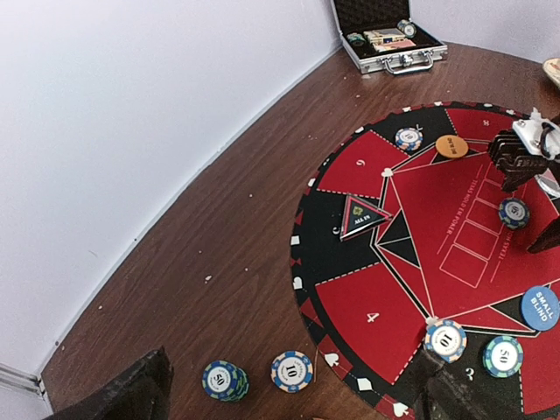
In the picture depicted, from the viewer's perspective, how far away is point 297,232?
0.369m

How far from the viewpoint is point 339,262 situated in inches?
12.82

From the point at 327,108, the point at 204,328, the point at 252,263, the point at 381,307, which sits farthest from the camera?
the point at 327,108

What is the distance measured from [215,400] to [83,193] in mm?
358

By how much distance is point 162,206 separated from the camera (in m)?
0.497

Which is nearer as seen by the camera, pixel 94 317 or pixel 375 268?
pixel 375 268

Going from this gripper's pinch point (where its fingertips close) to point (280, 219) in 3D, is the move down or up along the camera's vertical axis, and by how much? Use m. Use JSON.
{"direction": "up", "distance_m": 0.052}

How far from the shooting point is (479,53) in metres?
0.503

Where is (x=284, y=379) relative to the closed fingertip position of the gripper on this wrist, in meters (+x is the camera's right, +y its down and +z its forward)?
(-0.004, 0.100, 0.159)

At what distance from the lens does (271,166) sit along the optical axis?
461 millimetres

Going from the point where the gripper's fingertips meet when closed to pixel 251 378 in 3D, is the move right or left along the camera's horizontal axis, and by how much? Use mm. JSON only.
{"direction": "left", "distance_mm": 40}

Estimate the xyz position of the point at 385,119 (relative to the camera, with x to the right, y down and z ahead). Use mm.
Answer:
(159, -162, 446)

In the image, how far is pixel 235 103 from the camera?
0.544m

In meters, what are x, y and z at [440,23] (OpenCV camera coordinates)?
(0.400, -0.514, 0.587)

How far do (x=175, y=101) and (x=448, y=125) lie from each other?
44.8 cm

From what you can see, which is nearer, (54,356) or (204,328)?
(204,328)

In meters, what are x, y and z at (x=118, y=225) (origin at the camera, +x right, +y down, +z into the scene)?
(-0.291, 0.011, 0.450)

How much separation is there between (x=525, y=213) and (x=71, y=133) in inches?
24.15

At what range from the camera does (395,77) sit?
0.522 m

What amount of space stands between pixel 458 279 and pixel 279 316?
0.197 m

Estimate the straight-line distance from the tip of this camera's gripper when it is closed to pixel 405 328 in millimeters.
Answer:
208

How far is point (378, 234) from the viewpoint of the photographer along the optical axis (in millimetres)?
330

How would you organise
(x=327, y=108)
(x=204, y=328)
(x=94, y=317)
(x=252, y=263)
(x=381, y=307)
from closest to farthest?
1. (x=381, y=307)
2. (x=204, y=328)
3. (x=252, y=263)
4. (x=94, y=317)
5. (x=327, y=108)

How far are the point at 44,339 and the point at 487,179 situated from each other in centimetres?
75.7

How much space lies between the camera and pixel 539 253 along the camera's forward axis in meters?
0.246

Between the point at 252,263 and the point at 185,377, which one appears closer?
the point at 185,377

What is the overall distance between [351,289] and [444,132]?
281 millimetres
